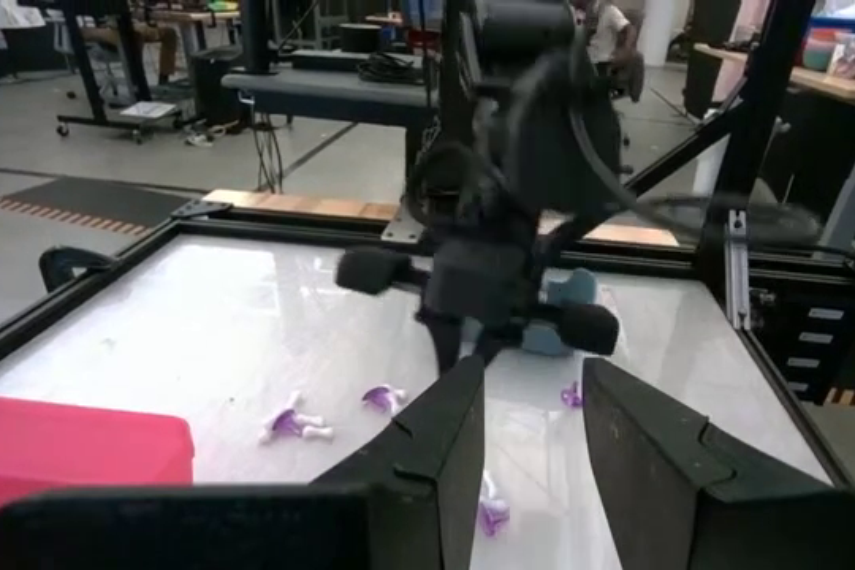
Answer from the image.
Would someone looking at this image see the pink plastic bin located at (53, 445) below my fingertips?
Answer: Yes.
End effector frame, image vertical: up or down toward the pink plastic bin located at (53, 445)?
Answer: Down, in the camera frame.
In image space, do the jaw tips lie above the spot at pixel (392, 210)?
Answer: No.
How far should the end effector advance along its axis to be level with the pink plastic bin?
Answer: Something like 0.185 meters.
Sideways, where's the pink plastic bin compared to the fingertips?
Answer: Close to 0.302 meters to the left.
